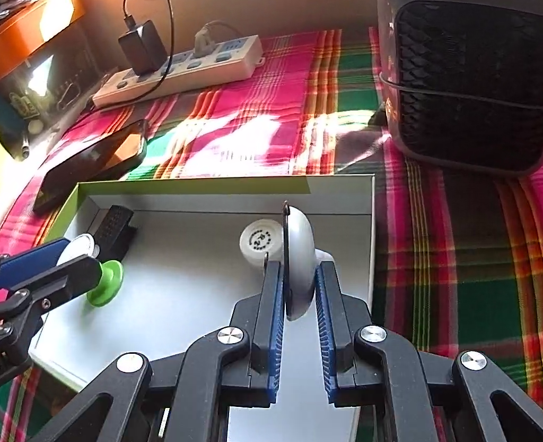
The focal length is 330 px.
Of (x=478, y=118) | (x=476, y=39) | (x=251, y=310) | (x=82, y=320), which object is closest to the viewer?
(x=251, y=310)

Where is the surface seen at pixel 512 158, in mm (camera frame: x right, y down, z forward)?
(142, -34, 153)

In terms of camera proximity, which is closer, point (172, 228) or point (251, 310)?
point (251, 310)

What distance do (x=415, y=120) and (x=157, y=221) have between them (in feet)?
0.632

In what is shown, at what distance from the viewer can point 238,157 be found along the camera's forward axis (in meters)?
0.258

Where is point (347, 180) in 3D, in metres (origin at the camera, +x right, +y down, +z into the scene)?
(0.040, -0.021, 0.169)

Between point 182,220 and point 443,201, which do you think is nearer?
point 443,201

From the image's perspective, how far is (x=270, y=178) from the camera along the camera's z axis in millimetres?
184

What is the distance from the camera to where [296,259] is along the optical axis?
4.25 inches

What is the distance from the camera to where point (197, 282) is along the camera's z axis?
0.197 meters

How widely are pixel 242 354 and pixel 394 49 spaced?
0.160 meters

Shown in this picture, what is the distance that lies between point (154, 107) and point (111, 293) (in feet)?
0.902

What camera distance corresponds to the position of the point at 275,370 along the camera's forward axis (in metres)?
0.072

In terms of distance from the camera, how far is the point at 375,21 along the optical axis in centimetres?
36.9

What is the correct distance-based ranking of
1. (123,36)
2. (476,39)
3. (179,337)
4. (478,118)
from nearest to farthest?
1. (476,39)
2. (478,118)
3. (179,337)
4. (123,36)

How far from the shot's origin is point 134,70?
1.254ft

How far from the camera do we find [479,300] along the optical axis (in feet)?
0.466

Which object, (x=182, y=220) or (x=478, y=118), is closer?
(x=478, y=118)

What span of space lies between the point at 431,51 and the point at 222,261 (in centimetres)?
17.0

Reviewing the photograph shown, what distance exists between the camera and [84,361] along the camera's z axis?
0.183 metres

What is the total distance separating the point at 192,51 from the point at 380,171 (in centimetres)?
32.3

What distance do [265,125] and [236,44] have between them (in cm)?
16.5

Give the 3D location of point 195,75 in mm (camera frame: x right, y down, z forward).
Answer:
(-92, -168, 349)
